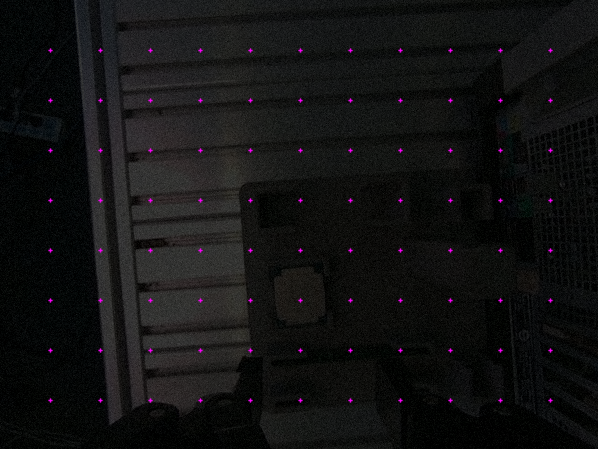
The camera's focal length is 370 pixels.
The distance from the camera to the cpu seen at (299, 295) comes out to 32 centimetres.
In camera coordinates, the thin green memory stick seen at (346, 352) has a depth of 33 centimetres.
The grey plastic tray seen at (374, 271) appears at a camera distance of 34 centimetres.
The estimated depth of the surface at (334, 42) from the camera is 34 centimetres.
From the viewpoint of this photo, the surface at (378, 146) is 34 centimetres away.
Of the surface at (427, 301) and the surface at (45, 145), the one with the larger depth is the surface at (45, 145).
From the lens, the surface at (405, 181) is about 30 centimetres away.
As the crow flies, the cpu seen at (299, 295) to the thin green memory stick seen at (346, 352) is 7 centimetres.
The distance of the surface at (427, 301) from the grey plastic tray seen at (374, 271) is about 6 centimetres.
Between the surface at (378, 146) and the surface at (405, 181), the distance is 6 centimetres.
